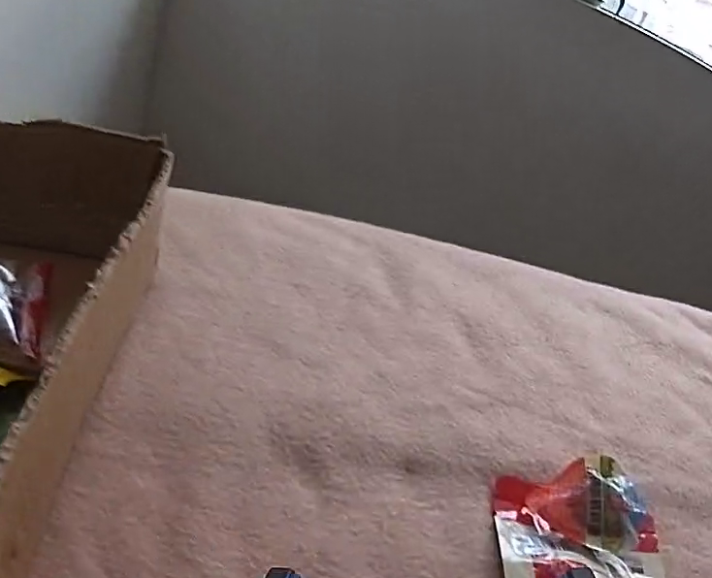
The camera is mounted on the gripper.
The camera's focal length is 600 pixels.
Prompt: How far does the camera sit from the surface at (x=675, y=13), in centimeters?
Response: about 127.1cm

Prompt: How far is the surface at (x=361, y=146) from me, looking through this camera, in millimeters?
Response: about 747mm

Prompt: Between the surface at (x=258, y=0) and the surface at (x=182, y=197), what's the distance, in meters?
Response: about 0.426m

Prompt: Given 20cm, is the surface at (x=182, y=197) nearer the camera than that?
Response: no

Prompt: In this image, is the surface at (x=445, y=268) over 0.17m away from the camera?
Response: yes

